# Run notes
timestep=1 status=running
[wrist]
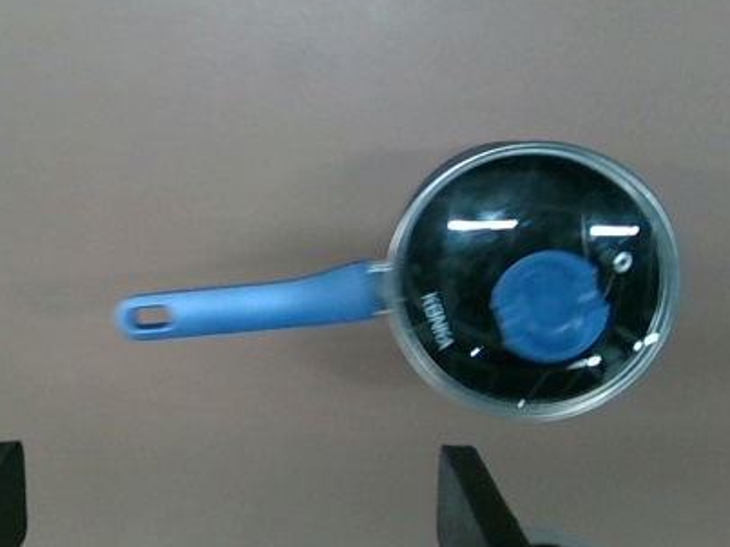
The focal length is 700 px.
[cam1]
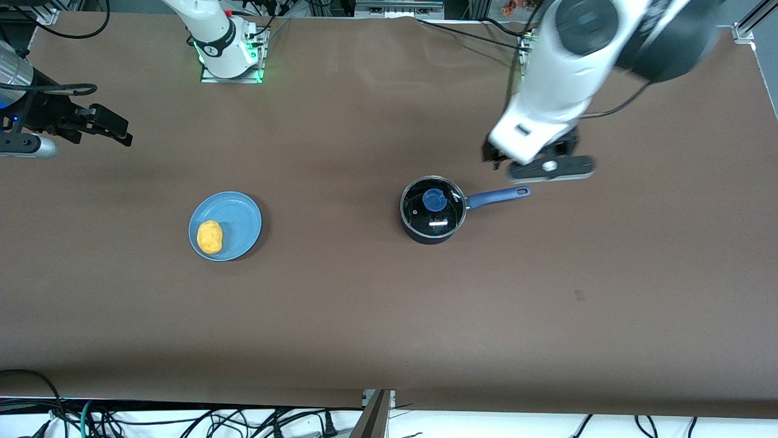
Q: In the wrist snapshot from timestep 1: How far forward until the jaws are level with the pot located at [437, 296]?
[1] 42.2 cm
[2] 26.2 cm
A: [2]
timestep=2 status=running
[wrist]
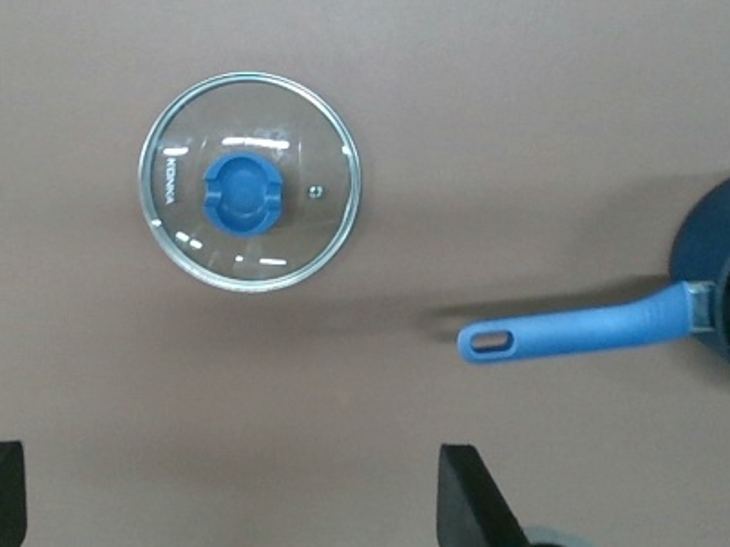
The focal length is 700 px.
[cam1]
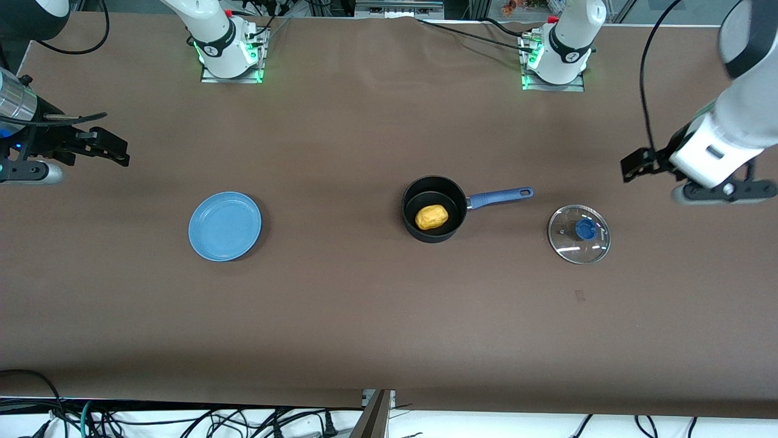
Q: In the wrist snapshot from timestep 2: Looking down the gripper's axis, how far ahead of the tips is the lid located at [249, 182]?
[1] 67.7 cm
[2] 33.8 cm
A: [2]
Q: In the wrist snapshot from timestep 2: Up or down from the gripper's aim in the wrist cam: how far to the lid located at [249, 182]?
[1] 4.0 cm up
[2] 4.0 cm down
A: [1]
